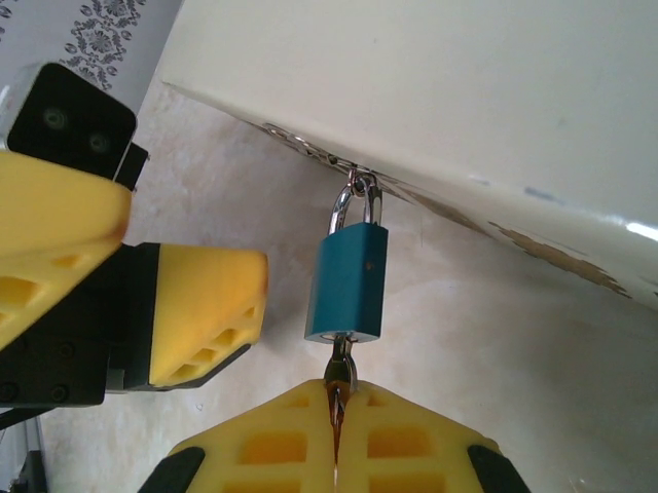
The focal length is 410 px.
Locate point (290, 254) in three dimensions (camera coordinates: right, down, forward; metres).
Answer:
(-0.020, 0.002, 0.206)

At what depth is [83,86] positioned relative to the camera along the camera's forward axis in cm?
16.4

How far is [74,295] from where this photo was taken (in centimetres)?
15.4

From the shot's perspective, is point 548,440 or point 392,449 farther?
point 548,440

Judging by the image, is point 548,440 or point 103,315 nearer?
point 548,440

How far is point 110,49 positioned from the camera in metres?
0.602

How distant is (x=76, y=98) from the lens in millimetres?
162

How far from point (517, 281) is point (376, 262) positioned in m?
0.056

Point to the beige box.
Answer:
[494,113]

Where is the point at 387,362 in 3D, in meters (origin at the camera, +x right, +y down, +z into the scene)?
(0.021, 0.040, 0.145)

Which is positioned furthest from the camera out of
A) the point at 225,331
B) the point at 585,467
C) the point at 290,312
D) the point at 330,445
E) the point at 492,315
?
the point at 290,312

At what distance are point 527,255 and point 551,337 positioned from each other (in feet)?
0.081

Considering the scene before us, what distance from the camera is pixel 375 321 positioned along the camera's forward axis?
0.278ft

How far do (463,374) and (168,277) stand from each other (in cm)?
11.3

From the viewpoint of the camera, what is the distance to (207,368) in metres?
0.156

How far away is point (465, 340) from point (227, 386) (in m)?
0.136

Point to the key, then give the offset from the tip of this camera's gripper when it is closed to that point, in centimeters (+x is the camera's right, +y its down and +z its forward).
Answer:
(338, 365), offset (0.1, -1.0, -0.5)

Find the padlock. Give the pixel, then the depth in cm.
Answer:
[348, 282], 8.6 cm

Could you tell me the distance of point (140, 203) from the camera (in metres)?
0.430

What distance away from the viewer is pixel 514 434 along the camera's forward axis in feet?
0.354
